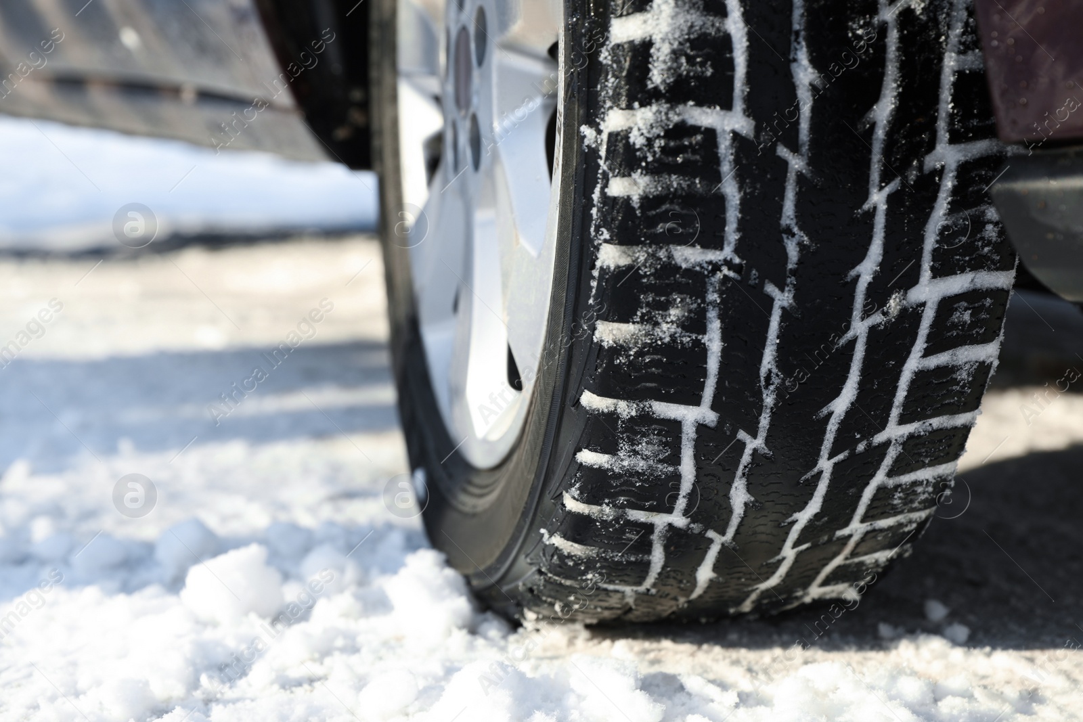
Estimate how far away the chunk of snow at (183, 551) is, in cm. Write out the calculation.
Opposite edges: (158, 562), (210, 530)
Physical size ≈ 3.8 cm
Size in the image = √((210 − 158)² + (562 − 530)²) = 61 px
Focal length ≈ 2750 px
Depth = focal length × physical size ÷ size in the image = 2750 × 3.8 ÷ 61 = 171.3 cm
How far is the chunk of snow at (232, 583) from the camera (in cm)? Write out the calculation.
Opposite edges: (180, 593), (283, 593)
Physical size ≈ 6.1 cm
Size in the image = 283 − 180 = 103 px
Depth = focal length × physical size ÷ size in the image = 2750 × 6.1 ÷ 103 = 162.9 cm
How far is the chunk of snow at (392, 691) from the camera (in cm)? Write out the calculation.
Opposite edges: (358, 695), (417, 695)
Physical size ≈ 3.3 cm
Size in the image = 417 − 358 = 59 px
Depth = focal length × physical size ÷ size in the image = 2750 × 3.3 ÷ 59 = 153.8 cm
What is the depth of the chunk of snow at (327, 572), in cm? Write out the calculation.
Opposite edges: (299, 569), (360, 569)
Physical size ≈ 3.7 cm
Size in the image = 360 − 299 = 61 px
Depth = focal length × physical size ÷ size in the image = 2750 × 3.7 ÷ 61 = 166.8 cm
